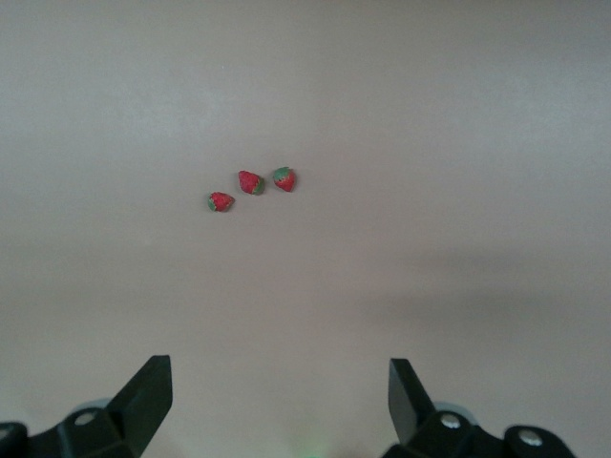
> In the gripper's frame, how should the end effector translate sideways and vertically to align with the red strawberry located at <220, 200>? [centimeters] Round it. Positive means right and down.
(-12, -6)
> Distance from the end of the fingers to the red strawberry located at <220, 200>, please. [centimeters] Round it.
45
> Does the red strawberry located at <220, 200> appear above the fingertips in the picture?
yes
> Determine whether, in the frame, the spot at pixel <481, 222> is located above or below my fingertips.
above
